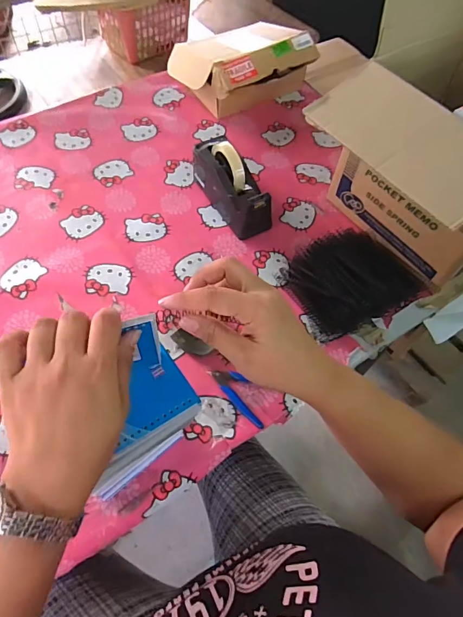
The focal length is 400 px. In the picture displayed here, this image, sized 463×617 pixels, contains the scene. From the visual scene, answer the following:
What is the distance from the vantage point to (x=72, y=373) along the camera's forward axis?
0.270 metres

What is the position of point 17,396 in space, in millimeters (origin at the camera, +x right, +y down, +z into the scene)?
(-144, 59, 271)

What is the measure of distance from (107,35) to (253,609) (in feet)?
6.432

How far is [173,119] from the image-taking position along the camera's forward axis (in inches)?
38.38

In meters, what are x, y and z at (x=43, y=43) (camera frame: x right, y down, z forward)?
(-0.773, -1.086, 1.648)

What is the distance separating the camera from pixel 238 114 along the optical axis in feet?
3.288

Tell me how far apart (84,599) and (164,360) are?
0.406 metres

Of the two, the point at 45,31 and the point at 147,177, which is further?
the point at 45,31

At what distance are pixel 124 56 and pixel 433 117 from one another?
1.510m

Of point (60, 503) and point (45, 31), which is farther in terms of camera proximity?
point (45, 31)

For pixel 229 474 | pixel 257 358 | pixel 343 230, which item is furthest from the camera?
pixel 343 230

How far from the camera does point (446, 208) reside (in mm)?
513

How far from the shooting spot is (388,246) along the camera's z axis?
782mm

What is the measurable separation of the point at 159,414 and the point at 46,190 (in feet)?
2.183

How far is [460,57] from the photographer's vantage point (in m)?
0.758

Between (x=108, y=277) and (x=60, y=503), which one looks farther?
(x=108, y=277)

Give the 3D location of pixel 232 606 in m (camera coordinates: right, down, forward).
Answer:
(0.001, 0.214, 0.288)

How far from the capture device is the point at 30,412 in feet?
0.874

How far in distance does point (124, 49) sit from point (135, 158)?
40.55 inches

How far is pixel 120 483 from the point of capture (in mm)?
548

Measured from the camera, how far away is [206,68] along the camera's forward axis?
89.3cm

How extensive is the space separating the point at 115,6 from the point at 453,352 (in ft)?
5.654

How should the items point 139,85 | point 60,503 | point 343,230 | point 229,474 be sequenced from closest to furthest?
point 60,503 → point 229,474 → point 343,230 → point 139,85
